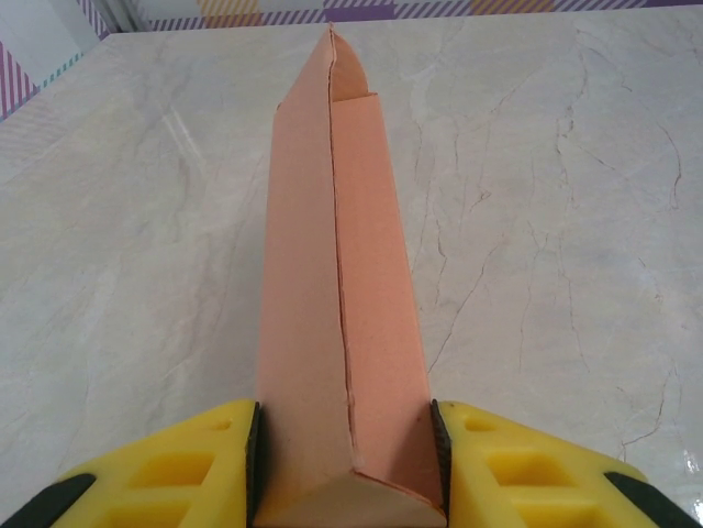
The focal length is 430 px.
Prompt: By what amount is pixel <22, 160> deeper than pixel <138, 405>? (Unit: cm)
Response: 17.2 cm.

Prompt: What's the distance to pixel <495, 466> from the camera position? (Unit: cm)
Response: 6.9 cm.

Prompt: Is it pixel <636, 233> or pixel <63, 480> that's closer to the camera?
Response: Pixel <63, 480>.

